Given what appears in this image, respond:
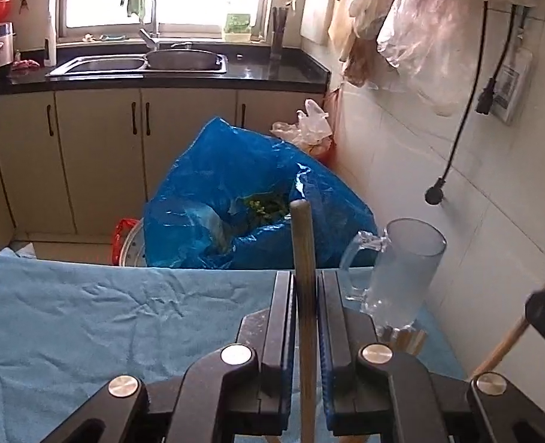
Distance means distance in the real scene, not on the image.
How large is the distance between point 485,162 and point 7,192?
1.812 meters

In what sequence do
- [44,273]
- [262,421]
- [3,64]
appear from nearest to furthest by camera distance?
[262,421], [44,273], [3,64]

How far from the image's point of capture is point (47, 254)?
1482mm

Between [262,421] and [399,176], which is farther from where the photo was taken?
[399,176]

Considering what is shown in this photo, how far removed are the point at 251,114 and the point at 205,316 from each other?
1035 mm

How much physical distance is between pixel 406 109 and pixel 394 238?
46.0cm

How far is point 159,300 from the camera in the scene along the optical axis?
1.617ft

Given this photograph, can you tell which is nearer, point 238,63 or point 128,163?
point 128,163

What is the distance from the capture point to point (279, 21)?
1564mm

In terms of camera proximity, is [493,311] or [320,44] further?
[320,44]

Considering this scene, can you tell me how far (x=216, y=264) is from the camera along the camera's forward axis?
0.711 m

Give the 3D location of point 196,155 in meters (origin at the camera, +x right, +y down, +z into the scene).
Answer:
(-0.152, -0.129, 0.712)

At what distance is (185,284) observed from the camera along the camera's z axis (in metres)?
0.524

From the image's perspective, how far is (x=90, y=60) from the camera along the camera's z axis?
1.435m

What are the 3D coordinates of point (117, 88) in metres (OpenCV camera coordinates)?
(-0.590, -0.481, 1.226)

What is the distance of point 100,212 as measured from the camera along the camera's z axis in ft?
4.964

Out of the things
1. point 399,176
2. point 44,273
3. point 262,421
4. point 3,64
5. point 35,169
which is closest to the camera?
point 262,421

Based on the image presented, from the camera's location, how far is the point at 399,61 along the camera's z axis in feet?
1.796

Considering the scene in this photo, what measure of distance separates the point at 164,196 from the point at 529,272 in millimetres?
648

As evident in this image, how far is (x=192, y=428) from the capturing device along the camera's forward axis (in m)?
0.060

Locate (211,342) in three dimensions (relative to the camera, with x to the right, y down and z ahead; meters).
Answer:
(-0.079, 0.154, 0.448)

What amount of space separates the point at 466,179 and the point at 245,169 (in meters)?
0.444

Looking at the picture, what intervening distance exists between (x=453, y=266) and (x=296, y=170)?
0.376 m
